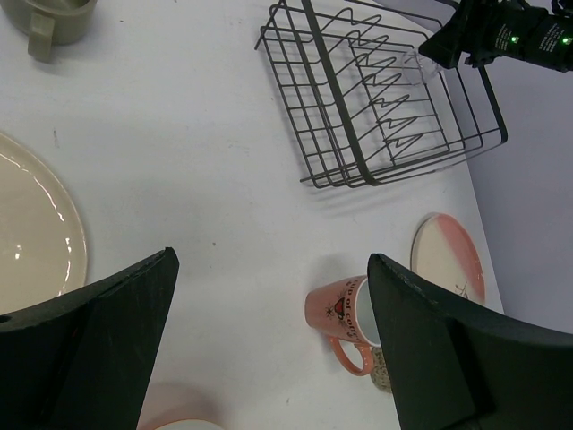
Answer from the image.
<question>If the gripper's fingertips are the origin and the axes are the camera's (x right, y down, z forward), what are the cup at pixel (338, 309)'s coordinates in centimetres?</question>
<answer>[5.8, 7.2, 19.3]</answer>
